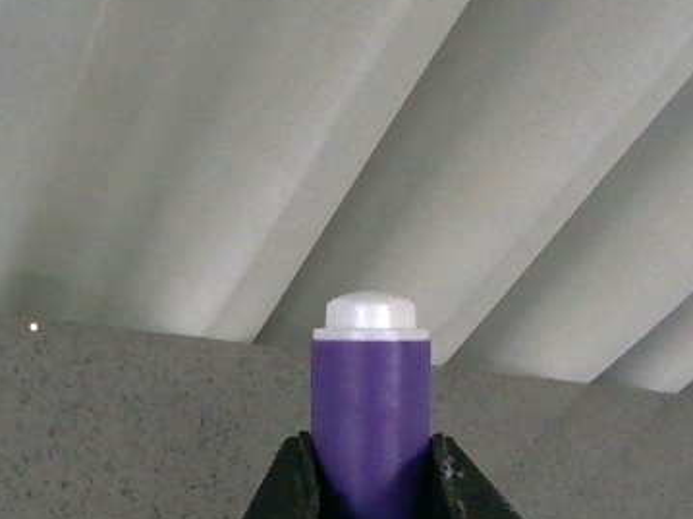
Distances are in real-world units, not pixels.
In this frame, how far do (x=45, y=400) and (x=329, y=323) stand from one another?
0.982 feet

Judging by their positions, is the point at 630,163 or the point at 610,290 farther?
the point at 610,290

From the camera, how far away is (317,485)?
8.8cm

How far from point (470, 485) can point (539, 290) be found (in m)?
0.494

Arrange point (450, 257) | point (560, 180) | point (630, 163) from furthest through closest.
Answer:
point (630, 163) > point (450, 257) > point (560, 180)

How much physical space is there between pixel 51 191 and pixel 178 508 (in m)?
0.168

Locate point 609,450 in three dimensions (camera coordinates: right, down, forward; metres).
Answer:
(0.200, 0.147, 0.596)

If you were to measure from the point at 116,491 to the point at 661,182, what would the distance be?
39.0 centimetres

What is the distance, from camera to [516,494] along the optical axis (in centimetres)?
49.2

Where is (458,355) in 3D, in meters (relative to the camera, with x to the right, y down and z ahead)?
(0.083, 0.073, 0.584)

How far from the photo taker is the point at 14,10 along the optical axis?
10.96 inches

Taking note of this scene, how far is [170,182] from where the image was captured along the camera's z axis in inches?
16.15

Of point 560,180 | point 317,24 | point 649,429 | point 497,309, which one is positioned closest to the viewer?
point 317,24

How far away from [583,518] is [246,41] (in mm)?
371

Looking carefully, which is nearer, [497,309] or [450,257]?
[450,257]

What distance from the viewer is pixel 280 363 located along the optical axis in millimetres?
473

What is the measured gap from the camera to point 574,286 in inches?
22.38

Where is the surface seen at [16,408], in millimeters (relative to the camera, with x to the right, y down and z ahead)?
(-153, 69, 343)

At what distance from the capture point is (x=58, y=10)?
0.294 m

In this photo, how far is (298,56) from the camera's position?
14.06 inches

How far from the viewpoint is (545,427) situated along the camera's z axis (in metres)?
0.575

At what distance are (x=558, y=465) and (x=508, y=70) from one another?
0.282 meters

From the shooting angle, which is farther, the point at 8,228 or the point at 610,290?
the point at 610,290
